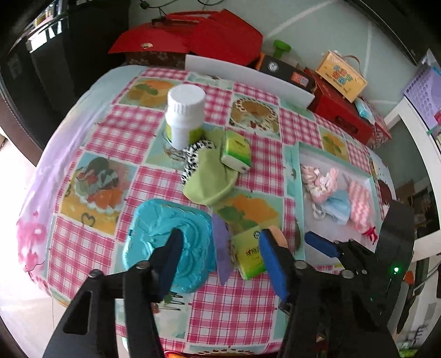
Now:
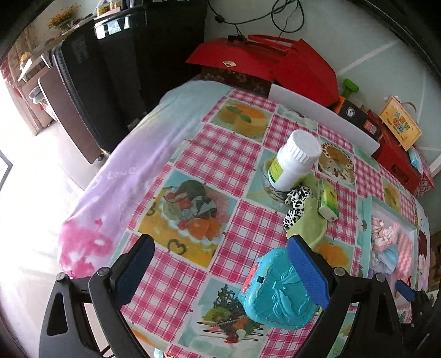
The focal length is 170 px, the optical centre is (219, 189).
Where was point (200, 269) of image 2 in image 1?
[108, 237]
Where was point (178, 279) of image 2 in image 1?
[93, 250]
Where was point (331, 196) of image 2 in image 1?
[236, 145]
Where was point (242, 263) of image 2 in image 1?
hidden
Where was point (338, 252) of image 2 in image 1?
[260, 205]
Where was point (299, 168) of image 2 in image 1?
[183, 120]
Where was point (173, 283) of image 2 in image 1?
[90, 255]
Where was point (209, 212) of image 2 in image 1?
[111, 183]
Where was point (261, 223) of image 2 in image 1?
[160, 184]
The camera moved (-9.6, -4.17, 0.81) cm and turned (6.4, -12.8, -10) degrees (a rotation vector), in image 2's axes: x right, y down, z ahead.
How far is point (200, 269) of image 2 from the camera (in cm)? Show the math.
Match in image 1: (108, 237)
Lens distortion: too large to triangulate
Depth by eye ≈ 21.0 cm
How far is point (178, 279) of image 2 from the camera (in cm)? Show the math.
Match in image 1: (93, 250)
Lens distortion: too large to triangulate
Depth by eye ≈ 20.1 cm
